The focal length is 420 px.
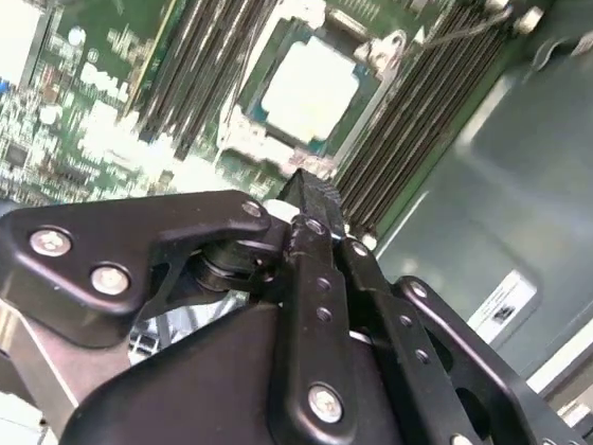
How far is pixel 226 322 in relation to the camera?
0.08m

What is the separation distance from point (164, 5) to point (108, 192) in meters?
0.11

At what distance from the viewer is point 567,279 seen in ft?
0.50

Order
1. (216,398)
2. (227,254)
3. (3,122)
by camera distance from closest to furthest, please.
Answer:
1. (216,398)
2. (227,254)
3. (3,122)

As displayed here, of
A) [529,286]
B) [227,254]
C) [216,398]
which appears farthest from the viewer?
[529,286]

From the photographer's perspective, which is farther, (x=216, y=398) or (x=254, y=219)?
(x=254, y=219)

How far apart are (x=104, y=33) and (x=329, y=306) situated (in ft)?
0.67

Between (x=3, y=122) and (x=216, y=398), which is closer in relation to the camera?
(x=216, y=398)

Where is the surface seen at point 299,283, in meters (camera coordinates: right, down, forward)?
(0.001, 0.013, 0.092)

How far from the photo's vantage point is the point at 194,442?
2.24 inches

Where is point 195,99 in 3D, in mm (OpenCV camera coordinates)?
(-56, -69, 232)

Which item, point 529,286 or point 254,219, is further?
point 529,286

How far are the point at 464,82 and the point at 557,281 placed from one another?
0.13 meters

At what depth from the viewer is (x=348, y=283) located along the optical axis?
11.6 cm

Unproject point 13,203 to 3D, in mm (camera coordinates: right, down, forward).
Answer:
(-177, -12, 254)

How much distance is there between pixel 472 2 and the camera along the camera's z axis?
0.725 feet

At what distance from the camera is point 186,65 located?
0.22m

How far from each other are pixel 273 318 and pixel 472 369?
5.4 centimetres

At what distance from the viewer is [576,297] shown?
0.475ft

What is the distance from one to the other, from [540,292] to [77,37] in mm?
246

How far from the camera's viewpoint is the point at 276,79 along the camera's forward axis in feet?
0.74

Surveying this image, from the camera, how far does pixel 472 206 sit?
21.8 centimetres

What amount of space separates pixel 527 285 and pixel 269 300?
11.5 cm
